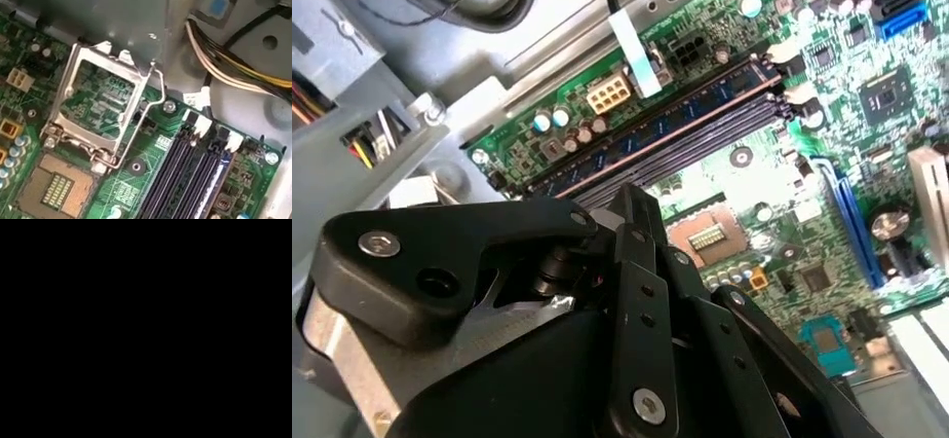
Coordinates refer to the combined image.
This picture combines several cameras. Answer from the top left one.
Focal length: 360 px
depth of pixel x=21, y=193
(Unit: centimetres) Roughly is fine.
About 22 cm
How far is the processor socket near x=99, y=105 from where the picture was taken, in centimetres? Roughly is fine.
About 23 cm
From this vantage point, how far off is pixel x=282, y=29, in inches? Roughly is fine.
About 10 in
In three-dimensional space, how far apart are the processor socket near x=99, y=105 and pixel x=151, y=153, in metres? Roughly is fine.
About 0.04 m
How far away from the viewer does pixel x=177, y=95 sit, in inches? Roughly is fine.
About 10 in
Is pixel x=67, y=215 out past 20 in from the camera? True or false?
False
